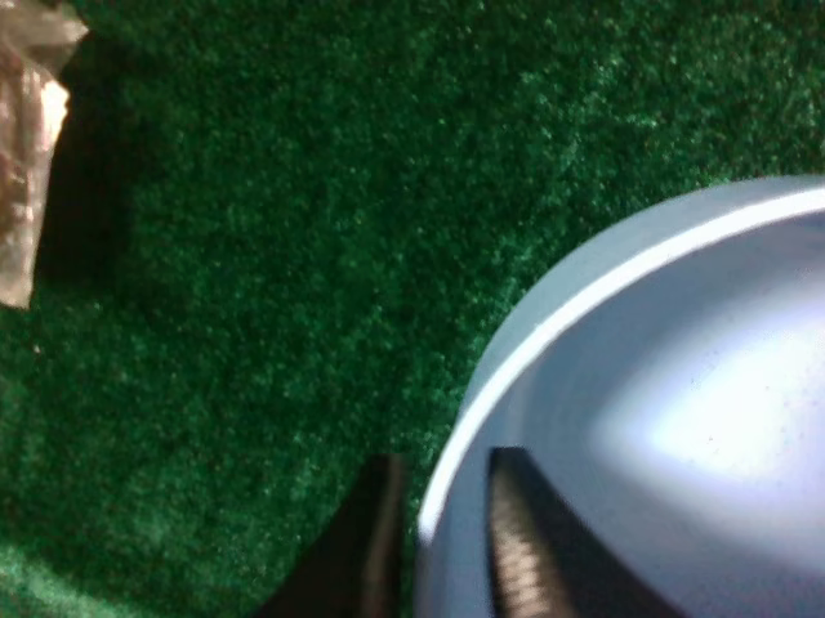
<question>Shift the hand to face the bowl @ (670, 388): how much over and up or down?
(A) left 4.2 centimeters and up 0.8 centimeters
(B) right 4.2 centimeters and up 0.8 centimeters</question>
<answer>B</answer>
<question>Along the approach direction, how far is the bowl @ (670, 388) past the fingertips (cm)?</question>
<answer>2.6 centimeters</answer>
